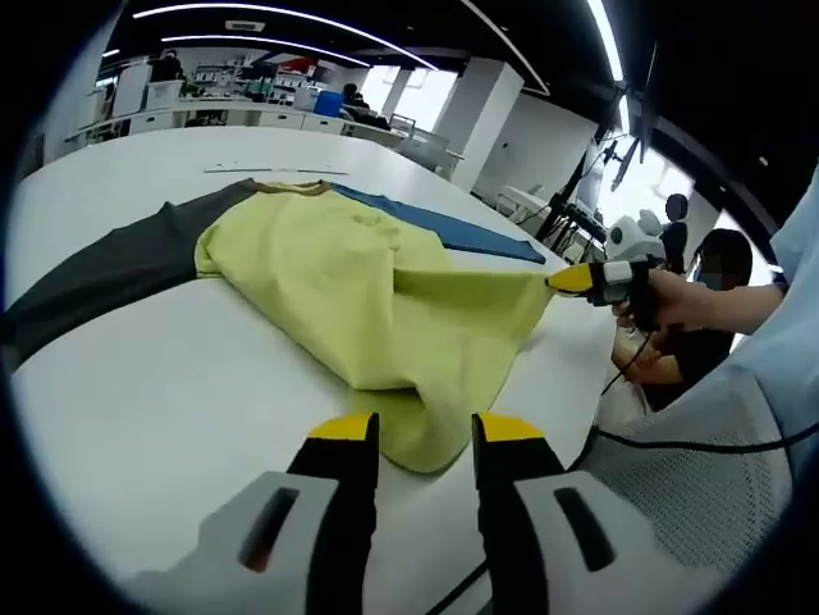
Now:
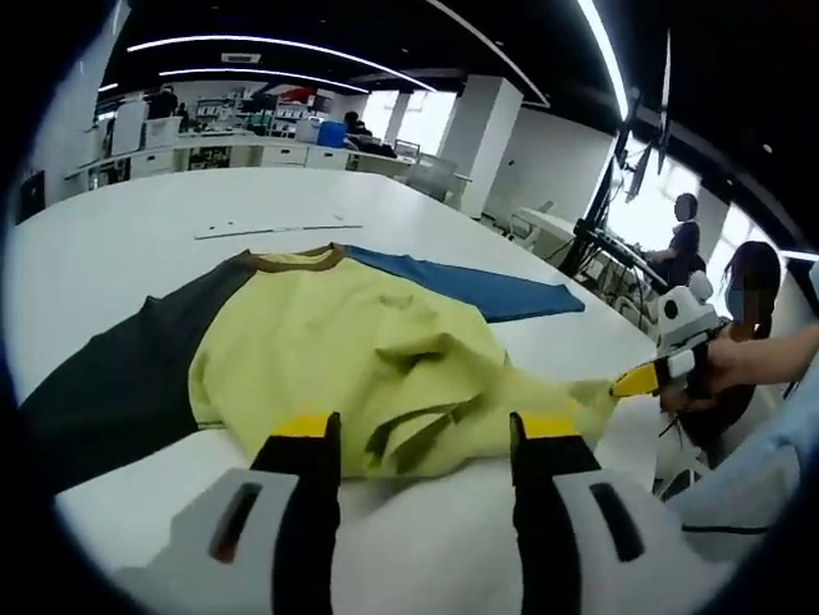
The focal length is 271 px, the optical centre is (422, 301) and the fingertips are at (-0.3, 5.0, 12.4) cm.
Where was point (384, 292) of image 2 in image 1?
[357, 213]
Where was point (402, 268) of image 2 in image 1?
[377, 202]
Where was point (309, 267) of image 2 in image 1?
[299, 192]
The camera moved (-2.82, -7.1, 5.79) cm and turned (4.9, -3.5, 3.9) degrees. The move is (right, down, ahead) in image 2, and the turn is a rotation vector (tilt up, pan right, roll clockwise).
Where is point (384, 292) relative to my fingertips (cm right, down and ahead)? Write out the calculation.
Same point in image 1: (357, 213)
Lens distortion: too large to triangulate
Depth by eye ≈ 29.3 cm
Right of the camera = (x - centre x) * depth / focal length = (384 - 422) * 29.3 / 271 = -4.1 cm
Down from the camera = (y - centre y) * depth / focal length = (292 - 301) * 29.3 / 271 = -1.0 cm
Offset = (right, down, depth) - fingertips = (-4.1, -1.0, 29.3) - (-0.3, 5.0, 12.4) = (-3.8, -6.0, 16.9) cm
Between the fingers? no
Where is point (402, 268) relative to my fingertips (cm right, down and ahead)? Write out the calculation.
Same point in image 1: (377, 202)
Lens distortion: too large to triangulate
Depth by eye ≈ 36.1 cm
Right of the camera = (x - centre x) * depth / focal length = (402 - 422) * 36.1 / 271 = -2.7 cm
Down from the camera = (y - centre y) * depth / focal length = (268 - 301) * 36.1 / 271 = -4.4 cm
Offset = (right, down, depth) - fingertips = (-2.7, -4.4, 36.1) - (-0.3, 5.0, 12.4) = (-2.4, -9.4, 23.7) cm
Between the fingers? no
